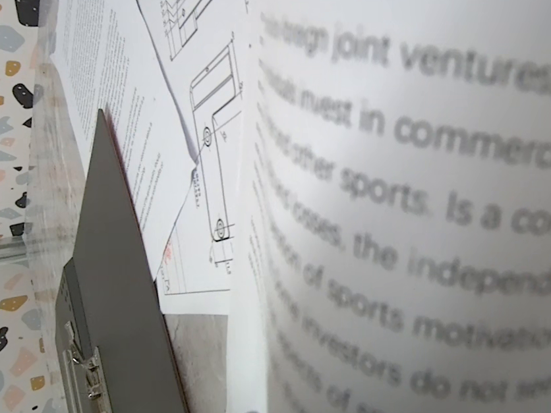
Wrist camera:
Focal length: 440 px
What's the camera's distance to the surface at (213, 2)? 195 mm
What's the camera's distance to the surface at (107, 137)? 358 mm
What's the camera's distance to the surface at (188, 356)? 272 mm
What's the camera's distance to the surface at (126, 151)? 331 mm
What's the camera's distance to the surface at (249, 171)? 185 mm
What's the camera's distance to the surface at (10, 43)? 639 mm
